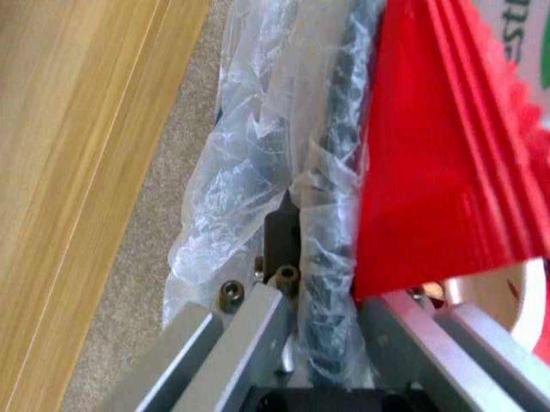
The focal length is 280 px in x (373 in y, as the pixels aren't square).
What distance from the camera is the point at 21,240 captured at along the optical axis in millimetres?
309

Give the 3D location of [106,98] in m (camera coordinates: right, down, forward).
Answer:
(-0.187, -0.092, 0.311)

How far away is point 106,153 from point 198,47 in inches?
6.92

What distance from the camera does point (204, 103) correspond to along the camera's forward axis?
1.319ft

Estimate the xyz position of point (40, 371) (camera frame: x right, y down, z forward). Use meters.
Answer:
(-0.282, 0.150, 0.335)

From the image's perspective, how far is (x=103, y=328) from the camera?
400mm

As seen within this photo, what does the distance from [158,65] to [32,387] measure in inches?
12.94

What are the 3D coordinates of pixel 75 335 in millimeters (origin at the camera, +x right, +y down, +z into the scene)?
(-269, 130, 374)

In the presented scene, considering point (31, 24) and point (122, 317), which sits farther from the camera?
point (122, 317)

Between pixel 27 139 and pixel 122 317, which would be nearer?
pixel 27 139

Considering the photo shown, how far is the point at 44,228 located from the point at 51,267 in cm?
3.4

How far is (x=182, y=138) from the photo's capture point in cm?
40.3

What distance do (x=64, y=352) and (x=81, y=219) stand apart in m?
0.15

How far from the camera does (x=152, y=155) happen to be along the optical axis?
1.303 feet

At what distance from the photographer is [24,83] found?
317mm

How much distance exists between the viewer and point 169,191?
1.318 ft

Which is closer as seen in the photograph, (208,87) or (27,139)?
(27,139)

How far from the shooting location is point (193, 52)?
1.328 ft

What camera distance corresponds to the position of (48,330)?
12.69 inches

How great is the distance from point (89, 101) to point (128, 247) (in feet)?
0.53

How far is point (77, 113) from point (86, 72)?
3.7 centimetres
